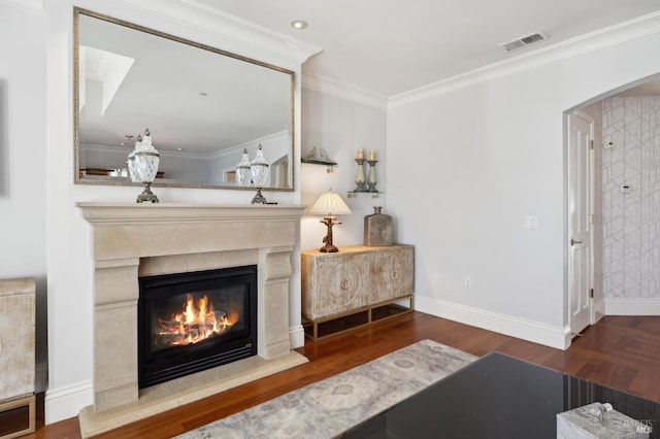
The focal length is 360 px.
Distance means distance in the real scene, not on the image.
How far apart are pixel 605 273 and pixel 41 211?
219 inches

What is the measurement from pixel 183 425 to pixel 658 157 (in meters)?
5.43

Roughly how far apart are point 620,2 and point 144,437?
402 centimetres

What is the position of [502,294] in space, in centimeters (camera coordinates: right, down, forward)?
(173, 75, 358)

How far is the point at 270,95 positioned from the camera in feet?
9.92

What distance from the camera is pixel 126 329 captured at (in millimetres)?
2225

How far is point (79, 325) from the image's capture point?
221 cm

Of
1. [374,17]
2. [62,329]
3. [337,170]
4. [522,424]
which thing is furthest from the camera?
[337,170]

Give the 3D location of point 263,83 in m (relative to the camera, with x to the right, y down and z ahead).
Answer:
(-0.55, -1.12, 2.96)

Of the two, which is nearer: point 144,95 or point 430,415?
point 430,415

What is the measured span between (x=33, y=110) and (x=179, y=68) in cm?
95

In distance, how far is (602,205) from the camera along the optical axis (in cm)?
426

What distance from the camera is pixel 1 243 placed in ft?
7.34

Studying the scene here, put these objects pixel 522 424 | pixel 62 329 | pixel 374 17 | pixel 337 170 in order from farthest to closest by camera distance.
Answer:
pixel 337 170 → pixel 374 17 → pixel 62 329 → pixel 522 424

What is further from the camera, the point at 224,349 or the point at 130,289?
the point at 224,349

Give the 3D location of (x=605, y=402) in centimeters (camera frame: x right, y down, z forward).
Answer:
(113, 75, 146)

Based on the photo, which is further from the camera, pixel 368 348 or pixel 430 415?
pixel 368 348

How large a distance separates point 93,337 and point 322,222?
215cm

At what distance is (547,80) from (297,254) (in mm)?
2741

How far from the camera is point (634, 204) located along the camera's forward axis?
421 cm

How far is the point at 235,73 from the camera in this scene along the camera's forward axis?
279cm

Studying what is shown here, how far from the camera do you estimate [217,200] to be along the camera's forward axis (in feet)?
8.97

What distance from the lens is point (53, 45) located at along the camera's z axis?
2.09 m
